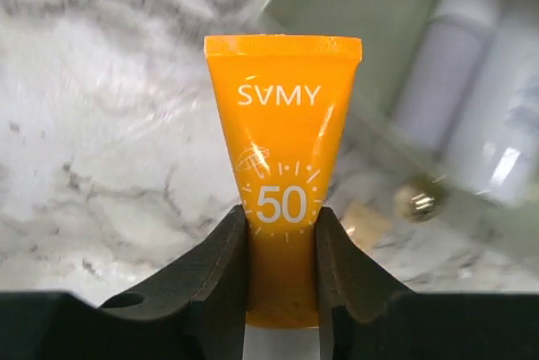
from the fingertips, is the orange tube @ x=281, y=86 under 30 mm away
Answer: No
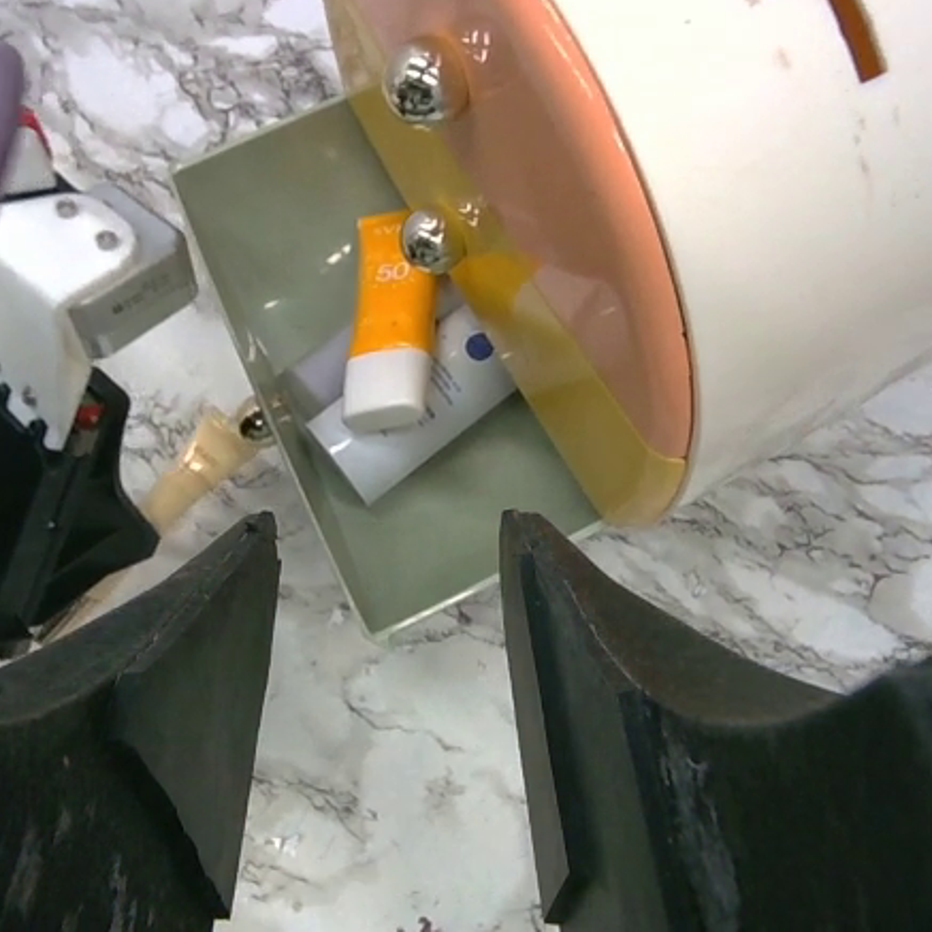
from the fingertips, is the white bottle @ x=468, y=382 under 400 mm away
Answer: Yes
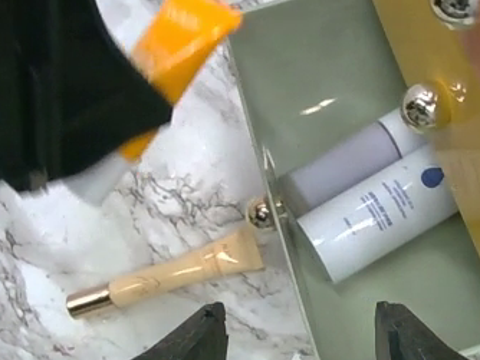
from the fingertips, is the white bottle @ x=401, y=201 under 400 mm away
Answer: Yes
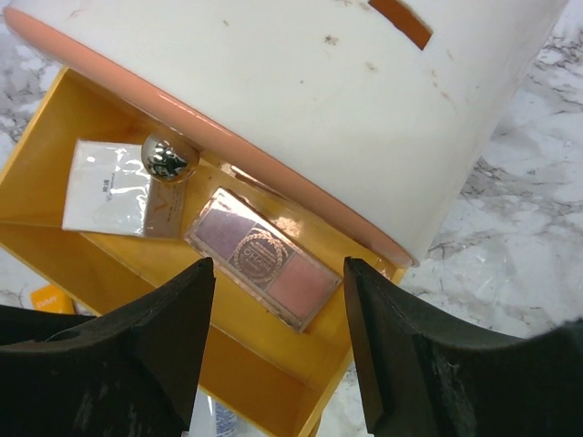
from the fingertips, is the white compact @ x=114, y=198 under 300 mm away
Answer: Yes
